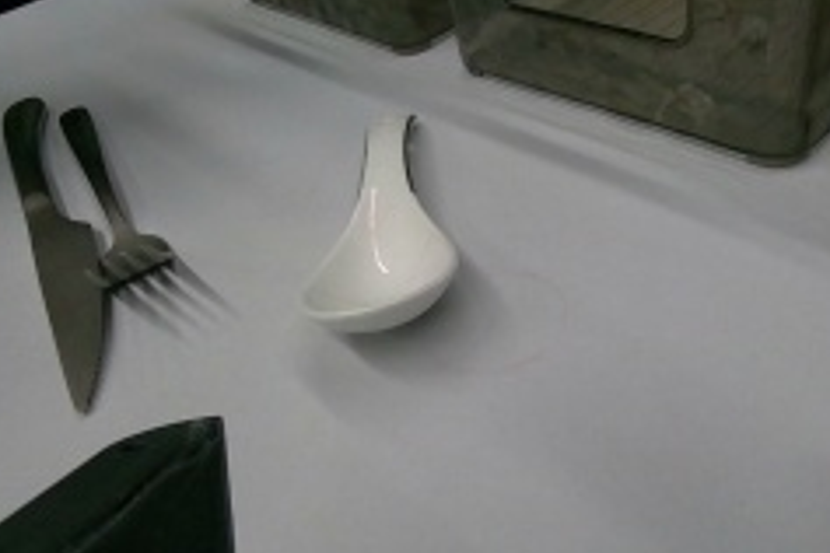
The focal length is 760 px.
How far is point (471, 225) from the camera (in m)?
0.23
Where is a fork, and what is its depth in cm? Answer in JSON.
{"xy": [138, 253], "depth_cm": 25.0}
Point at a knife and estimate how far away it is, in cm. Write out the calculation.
Position in the image: (61, 236)
Opposite edges: (37, 259), (95, 245)
Apparent size = √((95 − 37)² + (259 − 245)²) = 60 px
Real size ≈ 2.1 cm
Depth = focal length × real size / apparent size = 760 × 2.1 / 60 = 26.6 cm
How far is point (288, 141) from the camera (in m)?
0.29
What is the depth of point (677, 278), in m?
0.20
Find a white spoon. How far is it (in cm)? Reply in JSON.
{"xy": [386, 271], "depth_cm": 21.4}
